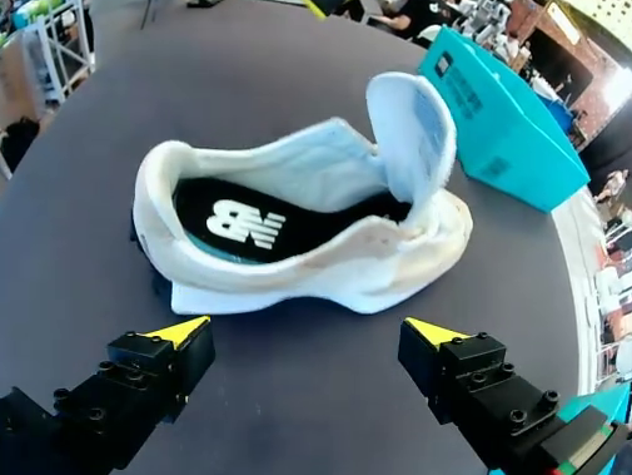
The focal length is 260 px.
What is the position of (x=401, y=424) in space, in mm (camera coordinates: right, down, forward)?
(77, 167, 184)

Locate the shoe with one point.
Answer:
(303, 238)

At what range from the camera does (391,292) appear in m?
0.198

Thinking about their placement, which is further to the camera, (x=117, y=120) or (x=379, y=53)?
(x=379, y=53)

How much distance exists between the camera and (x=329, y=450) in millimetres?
161

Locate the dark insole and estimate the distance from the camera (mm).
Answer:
[234,221], 152 mm

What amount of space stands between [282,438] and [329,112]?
0.368 metres

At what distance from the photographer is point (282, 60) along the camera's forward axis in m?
0.366

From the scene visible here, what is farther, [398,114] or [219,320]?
[219,320]

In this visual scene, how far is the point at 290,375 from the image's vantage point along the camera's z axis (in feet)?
0.602

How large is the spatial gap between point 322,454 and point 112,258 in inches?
9.41

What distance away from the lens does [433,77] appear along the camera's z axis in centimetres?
45.3

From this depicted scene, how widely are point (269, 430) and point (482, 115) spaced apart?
0.472 m

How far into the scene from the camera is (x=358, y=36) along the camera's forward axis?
1.700 ft

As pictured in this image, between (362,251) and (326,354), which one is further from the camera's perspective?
(326,354)

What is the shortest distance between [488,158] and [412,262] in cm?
26.4

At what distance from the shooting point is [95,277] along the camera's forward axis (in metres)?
0.165

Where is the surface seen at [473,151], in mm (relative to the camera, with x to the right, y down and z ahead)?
(248, -132, 343)

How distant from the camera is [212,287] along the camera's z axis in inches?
5.17
